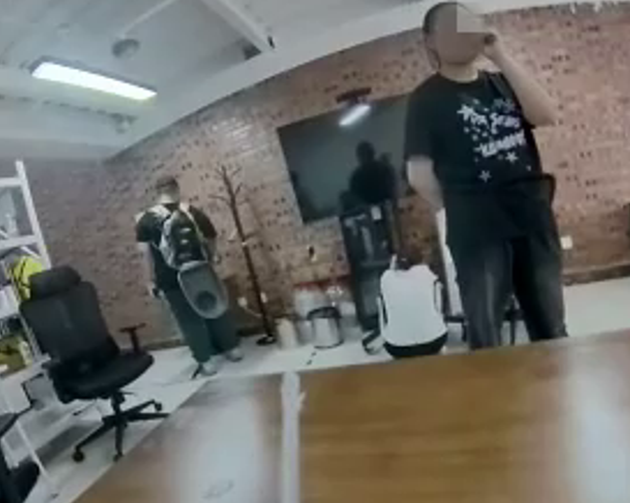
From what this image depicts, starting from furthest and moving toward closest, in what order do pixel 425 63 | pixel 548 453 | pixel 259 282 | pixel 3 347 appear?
pixel 259 282
pixel 425 63
pixel 3 347
pixel 548 453

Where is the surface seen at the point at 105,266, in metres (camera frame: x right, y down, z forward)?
(-2.658, 0.102, 4.027)

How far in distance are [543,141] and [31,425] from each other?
4.882 metres

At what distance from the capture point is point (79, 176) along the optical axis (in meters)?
3.951

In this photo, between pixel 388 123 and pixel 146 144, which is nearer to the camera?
pixel 388 123

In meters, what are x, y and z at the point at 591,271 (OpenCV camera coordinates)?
(2.363, 0.063, 2.605)

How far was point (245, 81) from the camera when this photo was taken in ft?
10.787

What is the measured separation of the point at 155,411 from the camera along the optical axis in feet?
6.995

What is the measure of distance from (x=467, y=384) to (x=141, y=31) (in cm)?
333.4

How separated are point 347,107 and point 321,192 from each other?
1.973 ft

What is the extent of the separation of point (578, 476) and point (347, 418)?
21.3cm

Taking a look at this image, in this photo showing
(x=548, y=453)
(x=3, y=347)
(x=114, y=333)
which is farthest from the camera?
(x=114, y=333)

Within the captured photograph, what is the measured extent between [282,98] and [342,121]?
1.126 meters

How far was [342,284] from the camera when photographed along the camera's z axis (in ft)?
9.649

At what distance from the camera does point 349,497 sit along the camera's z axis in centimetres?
21.3

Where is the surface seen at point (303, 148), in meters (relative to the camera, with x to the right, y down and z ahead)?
(-0.074, -0.703, 2.407)

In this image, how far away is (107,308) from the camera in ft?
13.488

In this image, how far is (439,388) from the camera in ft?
1.125

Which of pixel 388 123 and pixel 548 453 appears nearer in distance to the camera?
pixel 548 453

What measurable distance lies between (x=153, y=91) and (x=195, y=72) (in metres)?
0.815

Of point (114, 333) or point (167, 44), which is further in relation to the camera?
point (114, 333)

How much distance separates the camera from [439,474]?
8.58 inches

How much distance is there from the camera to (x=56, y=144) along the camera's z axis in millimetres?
2984
